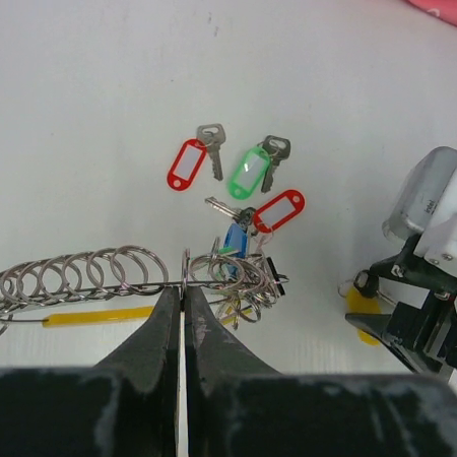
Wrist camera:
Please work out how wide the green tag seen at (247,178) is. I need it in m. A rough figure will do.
About 0.02 metres
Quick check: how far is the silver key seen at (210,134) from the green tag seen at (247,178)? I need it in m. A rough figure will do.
About 0.05 metres
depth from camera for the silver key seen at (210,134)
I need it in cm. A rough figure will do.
About 35 centimetres
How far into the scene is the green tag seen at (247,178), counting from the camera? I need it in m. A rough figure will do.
About 0.34 metres
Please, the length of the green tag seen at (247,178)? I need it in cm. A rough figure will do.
About 5 centimetres
